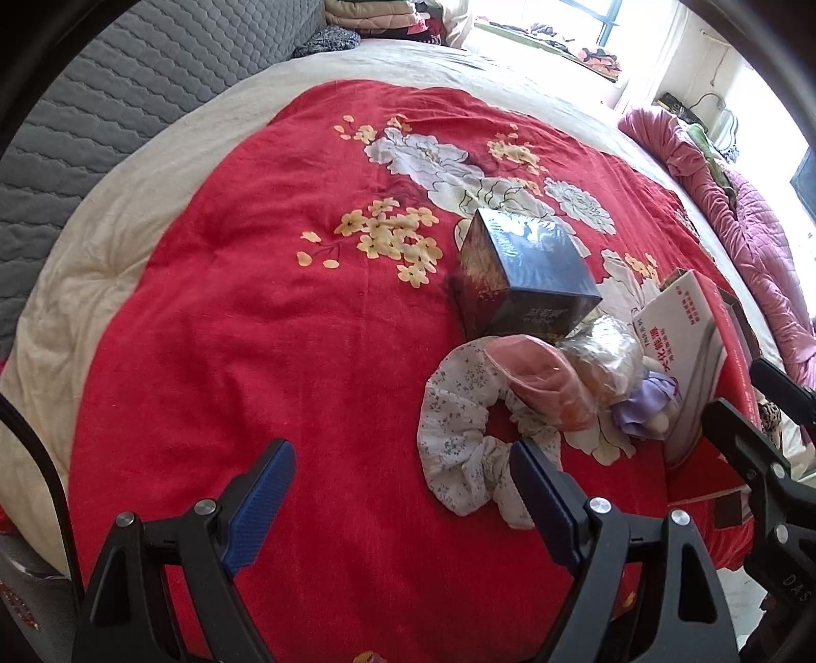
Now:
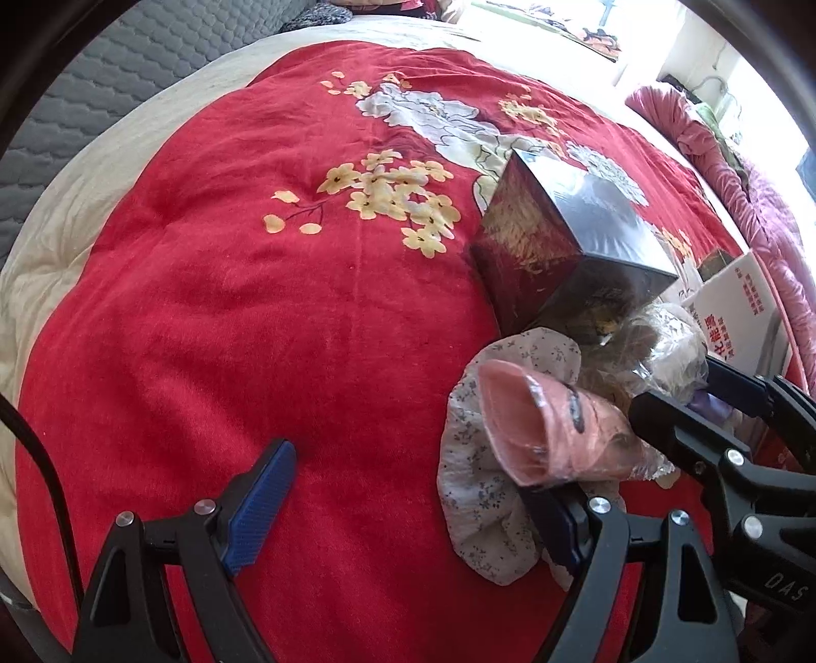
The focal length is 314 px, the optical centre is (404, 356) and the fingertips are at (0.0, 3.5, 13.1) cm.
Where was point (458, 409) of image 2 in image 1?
[431, 389]
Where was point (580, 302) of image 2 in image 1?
[519, 319]
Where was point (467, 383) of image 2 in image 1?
[439, 373]
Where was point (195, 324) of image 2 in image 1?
[253, 328]
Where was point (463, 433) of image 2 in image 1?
[435, 403]
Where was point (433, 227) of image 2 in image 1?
[420, 264]
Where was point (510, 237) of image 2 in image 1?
[473, 273]
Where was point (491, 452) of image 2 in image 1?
[457, 418]
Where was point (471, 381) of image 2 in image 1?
[442, 372]
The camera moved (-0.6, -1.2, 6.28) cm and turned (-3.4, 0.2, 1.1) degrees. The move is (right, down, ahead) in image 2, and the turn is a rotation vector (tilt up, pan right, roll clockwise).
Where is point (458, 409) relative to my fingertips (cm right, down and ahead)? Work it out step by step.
Same point in image 1: (431, 389)
Lens distortion: small
Corrected for the turn = (431, 389) rotated by (3.4, -0.2, -1.1) degrees = (430, 370)
Shift in y = 370 - 409 = -39 px
Pixels from centre = 370 - 356 = 14 px
Depth = (focal length * move down - pixels from centre * move ahead) / shift = (314 * (-1.2) - 14 * 6.28) / (-39) = (-376.8 - 87.92) / (-39) = -464.72 / (-39) = 11.9 cm
Right of the camera = (x - centre x) * depth / focal length = (458 - 404) * 11.9 / 314 = 2.0 cm
Down from the camera = (y - centre y) * depth / focal length = (409 - 356) * 11.9 / 314 = 2.0 cm
Offset = (right, down, depth) - fingertips = (2.0, 2.0, 11.9) - (0.0, 3.5, 13.1) = (2.0, -1.5, -1.2) cm
Between the fingers? maybe
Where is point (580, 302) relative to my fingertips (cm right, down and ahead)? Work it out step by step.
Same point in image 1: (519, 319)
Lens distortion: too large to triangulate
Depth: about 11.5 cm
Right of the camera: about 7.3 cm
Down from the camera: about -2.3 cm
Offset = (right, down, depth) - fingertips = (7.3, -2.3, 11.5) - (0.0, 3.5, 13.1) = (7.3, -5.8, -1.6) cm
Between the fingers? no
